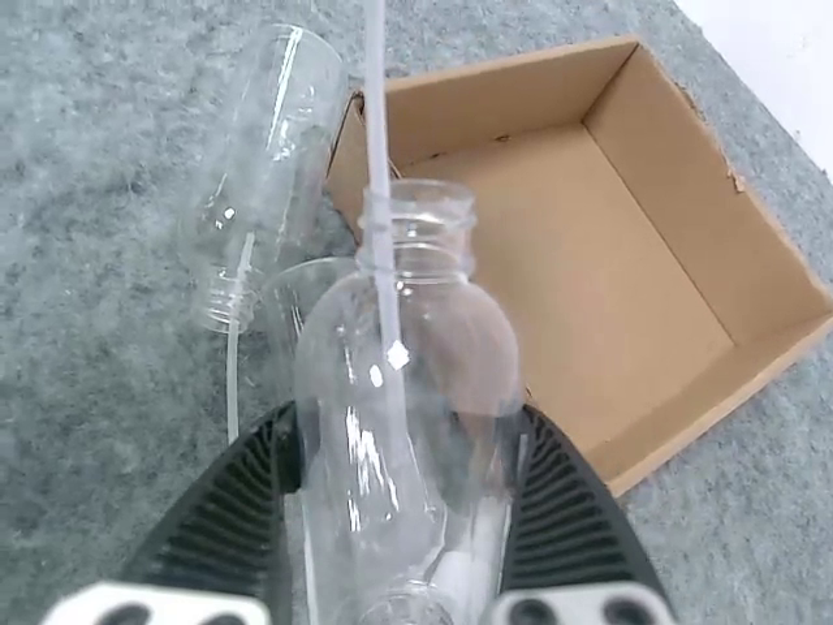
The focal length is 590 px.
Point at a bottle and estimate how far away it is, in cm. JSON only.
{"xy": [406, 504], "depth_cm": 11.8}
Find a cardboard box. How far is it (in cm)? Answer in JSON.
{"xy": [657, 298], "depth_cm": 29.3}
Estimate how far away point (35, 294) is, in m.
0.199
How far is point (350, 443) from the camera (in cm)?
11.8
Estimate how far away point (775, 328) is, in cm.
27.3
